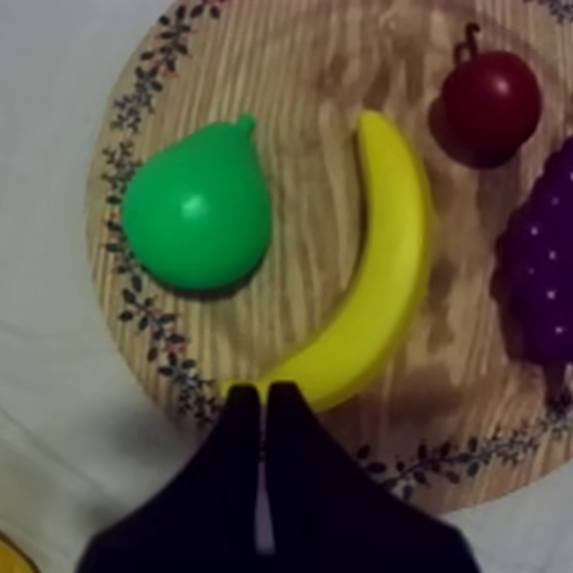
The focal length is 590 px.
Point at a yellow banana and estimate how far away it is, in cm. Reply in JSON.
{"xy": [374, 275], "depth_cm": 26.0}
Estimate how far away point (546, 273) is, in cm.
23.8
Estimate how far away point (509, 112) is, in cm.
24.3
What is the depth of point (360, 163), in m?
0.297
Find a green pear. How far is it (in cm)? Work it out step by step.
Pixel: (195, 214)
Opposite edges: (180, 140), (213, 289)
Span in pixels = sqrt((213 - 180)^2 + (289 - 140)^2) = 153 px
Real span: about 6.9 cm
Depth = focal length * real span / span in pixels = 590 * 6.9 / 153 = 26.6 cm
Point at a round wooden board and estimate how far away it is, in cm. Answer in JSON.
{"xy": [320, 70], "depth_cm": 30.3}
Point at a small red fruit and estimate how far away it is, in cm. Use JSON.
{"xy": [492, 101], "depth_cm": 24.3}
